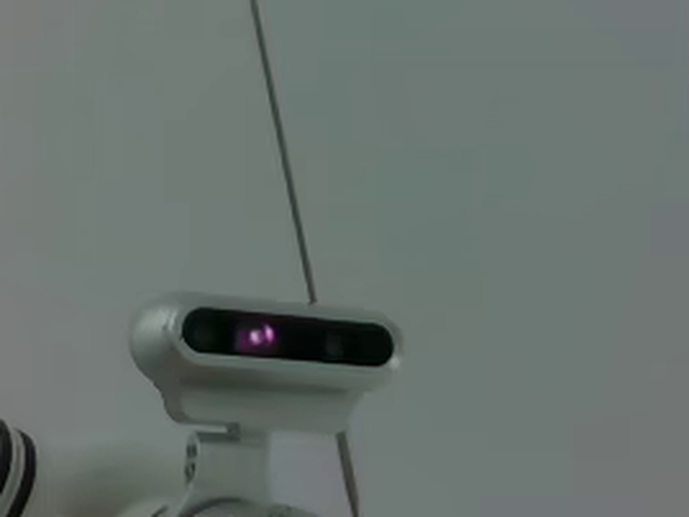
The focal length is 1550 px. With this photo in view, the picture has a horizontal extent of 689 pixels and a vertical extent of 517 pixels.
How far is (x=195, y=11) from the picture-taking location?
2.734 feet

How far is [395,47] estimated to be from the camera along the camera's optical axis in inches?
34.12

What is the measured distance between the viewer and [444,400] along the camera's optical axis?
3.038 feet

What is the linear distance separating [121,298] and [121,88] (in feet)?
0.374

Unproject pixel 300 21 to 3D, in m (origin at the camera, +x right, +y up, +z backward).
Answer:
(-0.024, 0.131, -0.850)

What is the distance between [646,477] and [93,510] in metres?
0.463

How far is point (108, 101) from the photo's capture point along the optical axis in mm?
829

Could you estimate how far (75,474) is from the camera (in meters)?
0.610

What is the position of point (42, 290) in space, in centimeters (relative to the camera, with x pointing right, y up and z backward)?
(-16.2, -1.7, -83.1)

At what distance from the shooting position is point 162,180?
0.840 m

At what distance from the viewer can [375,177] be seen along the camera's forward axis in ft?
2.886

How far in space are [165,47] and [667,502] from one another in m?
0.424

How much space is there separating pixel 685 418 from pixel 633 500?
0.060m

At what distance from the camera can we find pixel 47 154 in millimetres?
824

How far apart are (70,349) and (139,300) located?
0.148 ft

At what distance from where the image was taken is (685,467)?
976 mm

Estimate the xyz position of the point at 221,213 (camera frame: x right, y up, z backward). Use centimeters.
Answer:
(-6.8, 2.5, -85.1)

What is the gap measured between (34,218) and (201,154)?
9.6 cm
